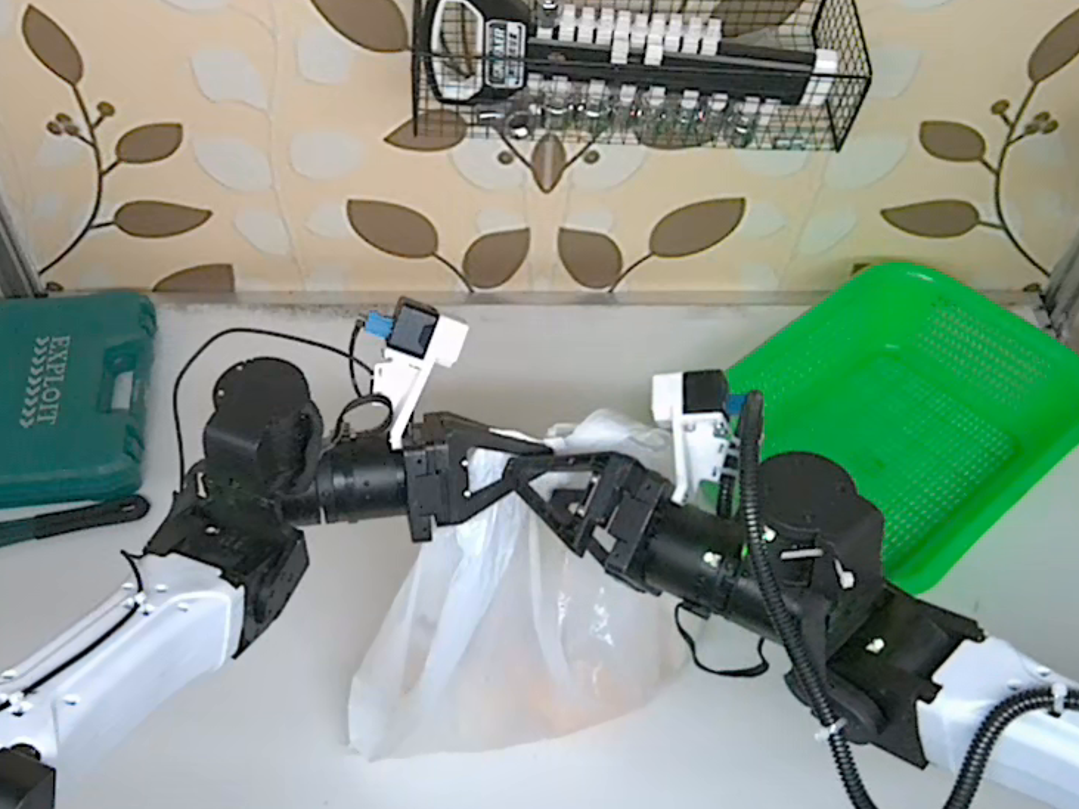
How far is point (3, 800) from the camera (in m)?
0.438
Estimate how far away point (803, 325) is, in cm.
107.6
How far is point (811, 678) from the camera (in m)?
0.588
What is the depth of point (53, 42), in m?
1.029
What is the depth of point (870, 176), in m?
1.148
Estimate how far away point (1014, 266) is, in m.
1.231
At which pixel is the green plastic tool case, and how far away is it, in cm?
(45, 403), 108.1 cm
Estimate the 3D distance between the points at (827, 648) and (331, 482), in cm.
31.1
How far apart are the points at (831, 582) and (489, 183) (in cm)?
69.0
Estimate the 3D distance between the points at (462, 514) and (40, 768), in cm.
32.1
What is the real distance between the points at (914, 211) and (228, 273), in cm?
76.8
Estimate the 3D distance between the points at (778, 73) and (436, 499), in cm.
44.0
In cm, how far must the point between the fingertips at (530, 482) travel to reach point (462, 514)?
5.7
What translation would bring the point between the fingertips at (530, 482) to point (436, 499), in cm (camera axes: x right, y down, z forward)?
-6.2, 0.7, -6.5
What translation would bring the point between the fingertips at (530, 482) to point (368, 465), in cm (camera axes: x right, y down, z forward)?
-10.6, -1.4, -4.8
